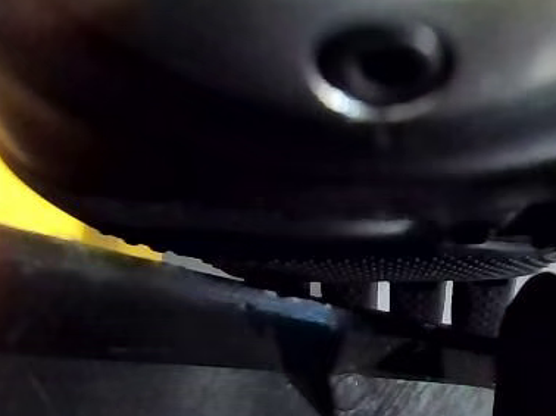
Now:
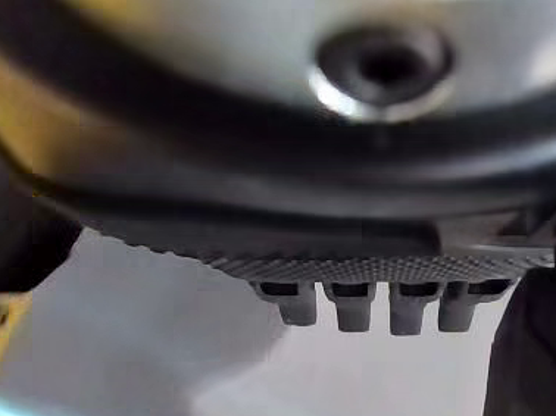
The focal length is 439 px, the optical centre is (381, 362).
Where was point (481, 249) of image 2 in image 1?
on the gripper
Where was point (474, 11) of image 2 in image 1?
moved
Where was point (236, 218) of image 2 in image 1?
on the gripper
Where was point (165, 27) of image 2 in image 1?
moved
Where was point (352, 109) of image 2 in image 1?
moved
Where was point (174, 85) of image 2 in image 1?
on the gripper
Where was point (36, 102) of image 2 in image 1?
moved
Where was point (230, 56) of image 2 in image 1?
moved
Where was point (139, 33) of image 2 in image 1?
moved
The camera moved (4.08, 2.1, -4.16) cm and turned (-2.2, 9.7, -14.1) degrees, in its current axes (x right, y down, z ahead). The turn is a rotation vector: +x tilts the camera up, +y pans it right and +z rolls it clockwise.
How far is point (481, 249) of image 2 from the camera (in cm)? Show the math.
Match in image 1: it moves with the camera, so can't triangulate
Depth ≈ 6.6 cm
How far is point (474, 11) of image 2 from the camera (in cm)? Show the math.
Match in image 1: it moved, so can't triangulate
Depth ≈ 4.0 cm
